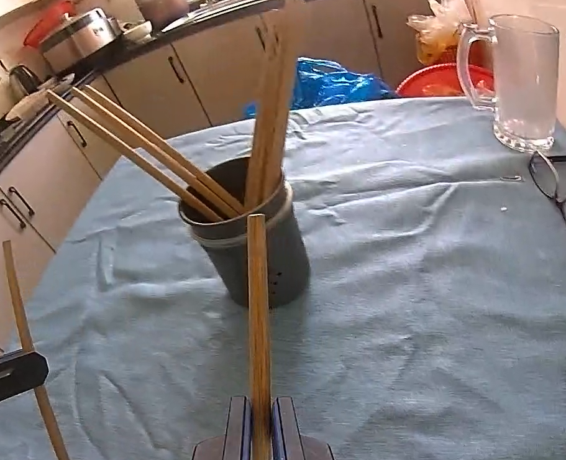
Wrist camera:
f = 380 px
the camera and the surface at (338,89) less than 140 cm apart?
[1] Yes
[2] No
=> [1]
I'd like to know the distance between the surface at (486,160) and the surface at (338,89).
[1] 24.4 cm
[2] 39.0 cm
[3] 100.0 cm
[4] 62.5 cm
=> [2]
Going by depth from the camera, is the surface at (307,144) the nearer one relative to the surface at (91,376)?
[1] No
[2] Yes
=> [1]
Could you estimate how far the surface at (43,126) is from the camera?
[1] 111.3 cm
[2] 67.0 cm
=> [1]
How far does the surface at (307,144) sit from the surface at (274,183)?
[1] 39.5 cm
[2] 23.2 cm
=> [2]
